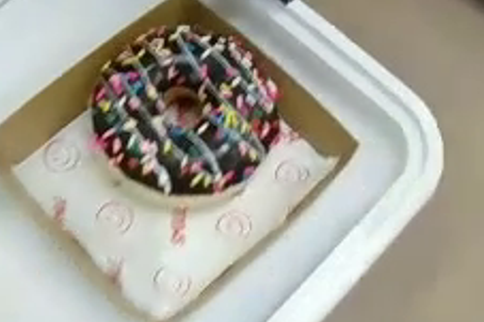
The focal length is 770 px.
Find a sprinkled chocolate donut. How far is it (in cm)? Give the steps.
Location: (184, 107)
Endpoints: (131, 46), (241, 184)
Apparent size = sqrt((241 - 131)**2 + (184 - 46)**2) = 176 px
Actual size ~ 8.9 cm
Depth = focal length * actual size / apparent size = 770 * 8.9 / 176 = 38.9 cm
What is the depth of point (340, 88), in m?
0.397
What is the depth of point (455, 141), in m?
0.414
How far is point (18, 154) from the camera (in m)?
0.381
